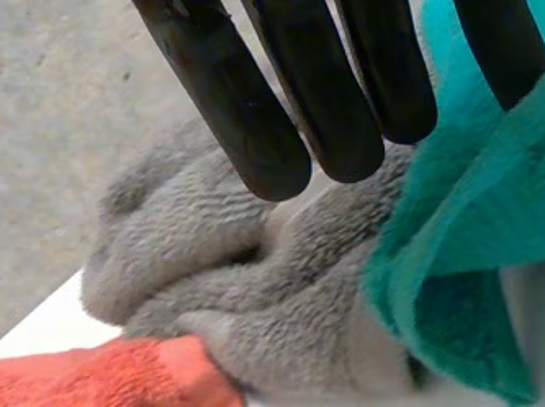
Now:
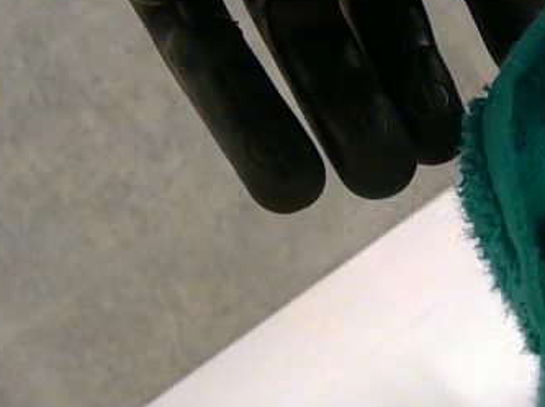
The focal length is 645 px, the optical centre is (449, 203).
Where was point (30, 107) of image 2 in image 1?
out of view
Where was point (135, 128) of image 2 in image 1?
out of view
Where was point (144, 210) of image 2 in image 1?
[20, 86]
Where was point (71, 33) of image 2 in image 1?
out of view
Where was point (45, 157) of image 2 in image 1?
out of view
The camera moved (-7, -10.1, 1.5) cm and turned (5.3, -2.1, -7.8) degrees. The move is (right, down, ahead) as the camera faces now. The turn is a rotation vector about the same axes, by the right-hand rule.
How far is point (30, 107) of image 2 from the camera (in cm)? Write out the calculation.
Same point in image 1: out of view, so can't triangulate
Depth by eye ~ 49.4 cm
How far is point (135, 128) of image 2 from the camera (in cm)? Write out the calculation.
Same point in image 1: out of view, so can't triangulate
Depth by eye ~ 52.8 cm
